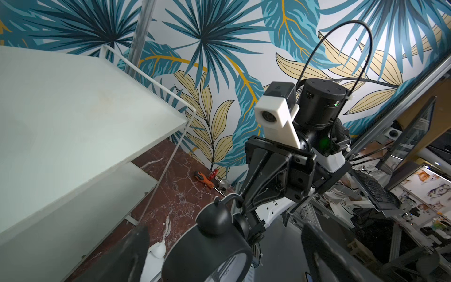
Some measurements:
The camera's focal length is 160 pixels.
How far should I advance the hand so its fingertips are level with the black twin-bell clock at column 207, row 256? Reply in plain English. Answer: In the pointing direction, the distance still to close between the jaws and the black twin-bell clock at column 207, row 256 is 0.015 metres.
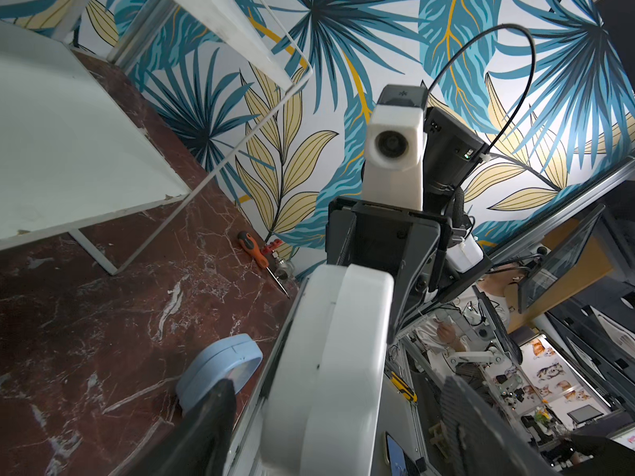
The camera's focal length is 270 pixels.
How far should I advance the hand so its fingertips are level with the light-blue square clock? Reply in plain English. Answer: In the pointing direction, the distance still to close between the jaws and the light-blue square clock is 0.153 metres.
